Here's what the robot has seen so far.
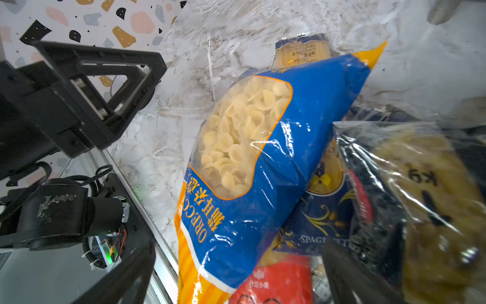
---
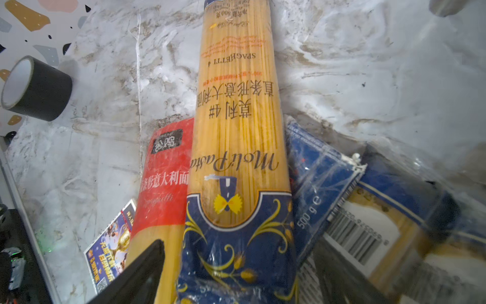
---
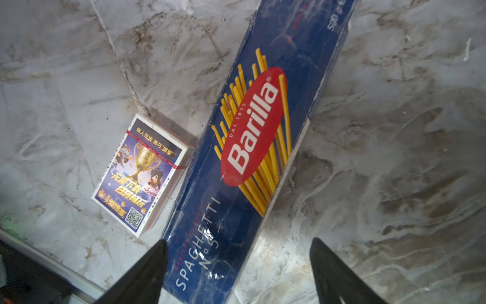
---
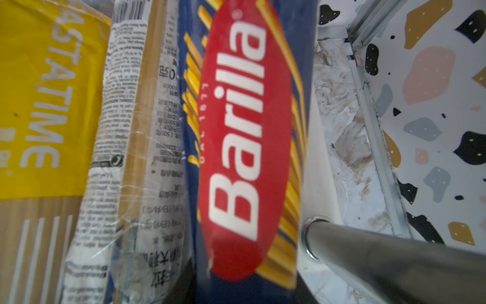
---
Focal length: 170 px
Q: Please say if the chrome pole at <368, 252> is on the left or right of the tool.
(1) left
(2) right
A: 2
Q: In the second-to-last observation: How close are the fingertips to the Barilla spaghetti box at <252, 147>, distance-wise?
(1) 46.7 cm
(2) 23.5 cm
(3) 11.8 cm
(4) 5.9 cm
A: 4
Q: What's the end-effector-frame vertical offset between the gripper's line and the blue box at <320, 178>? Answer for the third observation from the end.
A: 1.9 cm up.
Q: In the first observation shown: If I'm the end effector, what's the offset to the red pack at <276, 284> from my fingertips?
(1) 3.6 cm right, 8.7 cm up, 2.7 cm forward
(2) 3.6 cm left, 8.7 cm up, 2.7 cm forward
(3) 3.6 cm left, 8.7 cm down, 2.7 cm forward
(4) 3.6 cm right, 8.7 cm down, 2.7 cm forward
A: 4
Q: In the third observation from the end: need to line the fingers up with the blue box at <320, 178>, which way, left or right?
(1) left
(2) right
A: 2
